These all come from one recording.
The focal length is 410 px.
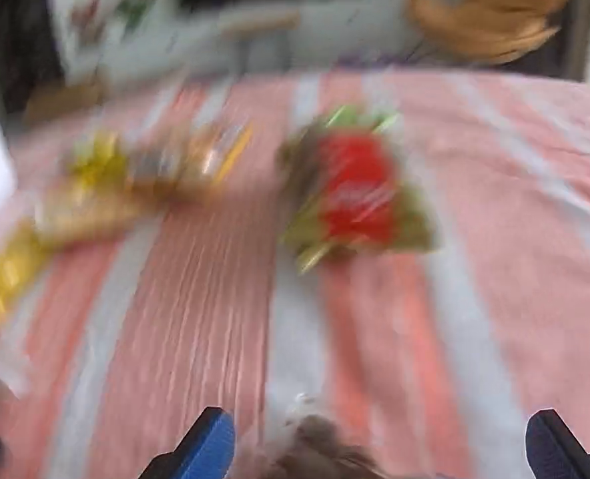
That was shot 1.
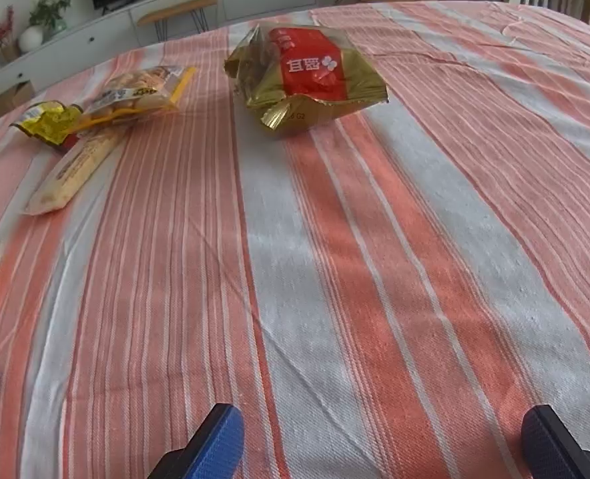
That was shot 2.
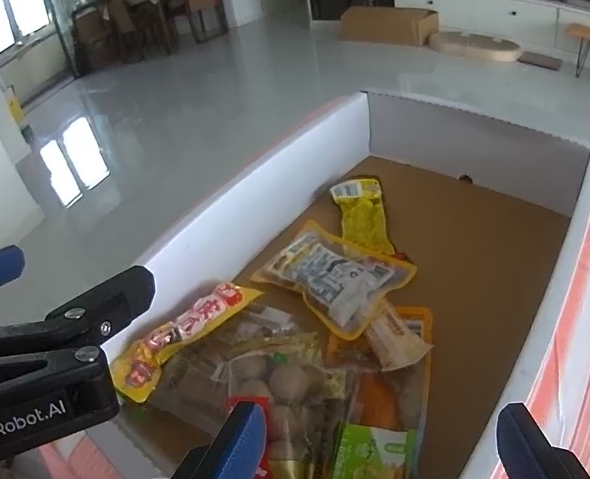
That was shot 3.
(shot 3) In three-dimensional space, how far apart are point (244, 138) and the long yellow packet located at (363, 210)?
About 161.2 cm apart.

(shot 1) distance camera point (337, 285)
Somewhere near 20.8 cm.

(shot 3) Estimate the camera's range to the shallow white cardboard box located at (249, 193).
I'd say 40.4 cm.

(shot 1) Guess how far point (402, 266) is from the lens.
21.3 cm from the camera.

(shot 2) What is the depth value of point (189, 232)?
Close to 19.2 cm.

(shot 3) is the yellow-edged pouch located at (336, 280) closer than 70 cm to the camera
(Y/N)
Y

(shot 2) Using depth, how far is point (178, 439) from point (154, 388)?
Somewhere around 2.3 cm.

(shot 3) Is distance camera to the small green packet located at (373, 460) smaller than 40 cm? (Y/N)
Y

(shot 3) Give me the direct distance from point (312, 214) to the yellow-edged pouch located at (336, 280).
13.3 cm or so.

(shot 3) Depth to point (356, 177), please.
Depth: 50.0 cm.

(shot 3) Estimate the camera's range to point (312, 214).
It's roughly 47.5 cm from the lens.

